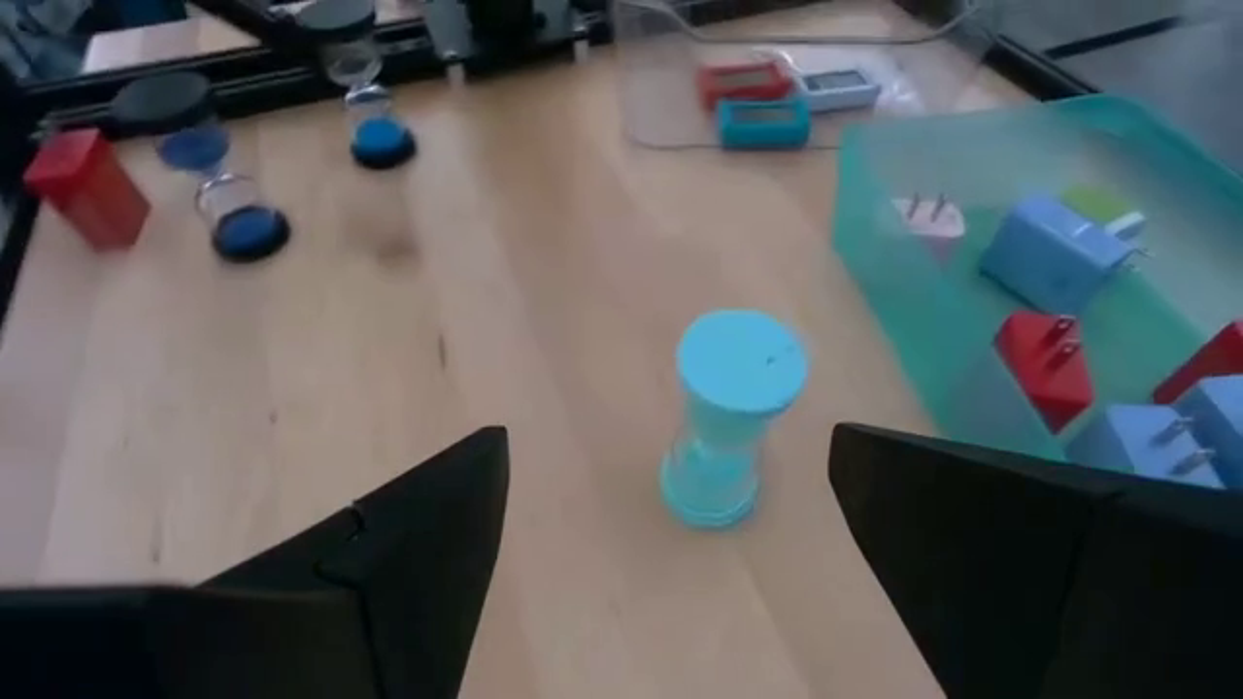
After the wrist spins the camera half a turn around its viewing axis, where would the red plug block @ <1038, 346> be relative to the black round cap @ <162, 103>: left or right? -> Left.
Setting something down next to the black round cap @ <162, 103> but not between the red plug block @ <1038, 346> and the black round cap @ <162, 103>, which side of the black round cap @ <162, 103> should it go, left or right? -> Left.
